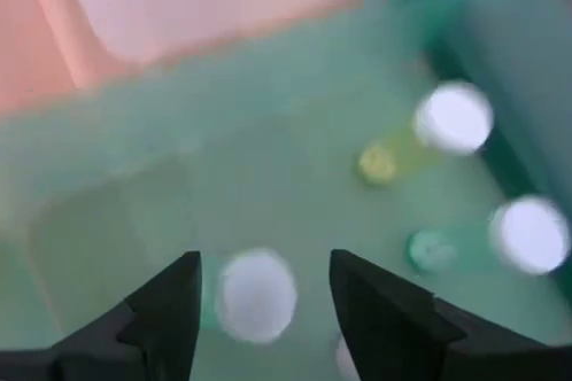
Q1. Holding the white cap at (x=454, y=116) still, which way must the gripper be shifted, right or left as the camera sees it, to end up at the white cap at (x=454, y=116)?
A1. right

Q2. Would it be wrong to say the gripper is to the left of the small pale whitish bottle at (x=519, y=241) in the wrist camera image?
A2. no

Q3. Sweeping your eyes across from the right edge, would the white cap at (x=454, y=116) be seen before or after the midpoint?
A3. before

